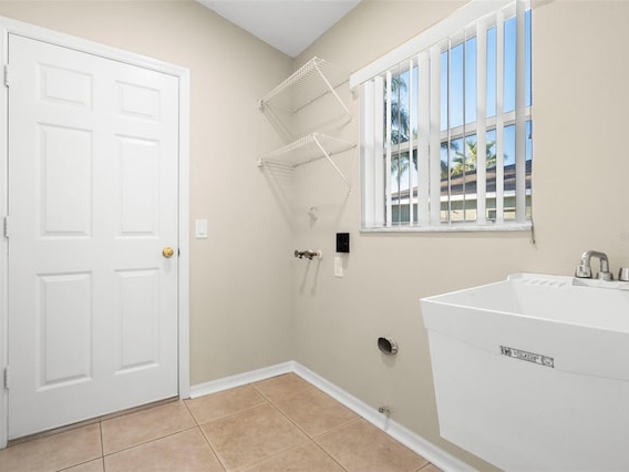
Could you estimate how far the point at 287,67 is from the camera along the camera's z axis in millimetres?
2558

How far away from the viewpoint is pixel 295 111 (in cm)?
254

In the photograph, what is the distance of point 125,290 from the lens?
188 centimetres

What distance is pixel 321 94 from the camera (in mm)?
2248

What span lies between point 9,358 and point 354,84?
91.8 inches

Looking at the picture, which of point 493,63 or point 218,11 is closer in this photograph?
point 493,63

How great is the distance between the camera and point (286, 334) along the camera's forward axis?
251 centimetres

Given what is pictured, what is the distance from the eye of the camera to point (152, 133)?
1952 mm

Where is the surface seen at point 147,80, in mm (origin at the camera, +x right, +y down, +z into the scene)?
(-1003, -934, 1944)

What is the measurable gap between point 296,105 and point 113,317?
1.90 m

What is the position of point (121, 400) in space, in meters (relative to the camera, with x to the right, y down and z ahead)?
(-1.12, 0.95, 1.87)

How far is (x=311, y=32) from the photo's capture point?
2.28 m

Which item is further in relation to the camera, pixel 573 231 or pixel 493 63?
pixel 493 63

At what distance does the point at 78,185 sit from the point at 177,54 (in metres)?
1.01

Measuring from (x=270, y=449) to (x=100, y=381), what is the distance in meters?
1.03

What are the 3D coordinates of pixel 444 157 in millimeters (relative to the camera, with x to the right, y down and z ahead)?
(605, -364, 1548)

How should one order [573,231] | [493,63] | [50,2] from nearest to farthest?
1. [573,231]
2. [493,63]
3. [50,2]

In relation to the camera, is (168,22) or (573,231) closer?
(573,231)

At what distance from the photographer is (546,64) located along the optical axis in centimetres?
119

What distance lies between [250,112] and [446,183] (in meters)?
1.49

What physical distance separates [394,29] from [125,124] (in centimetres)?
158

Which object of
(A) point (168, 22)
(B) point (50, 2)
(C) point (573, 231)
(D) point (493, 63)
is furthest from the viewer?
(A) point (168, 22)

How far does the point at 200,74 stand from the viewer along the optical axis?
84.0 inches
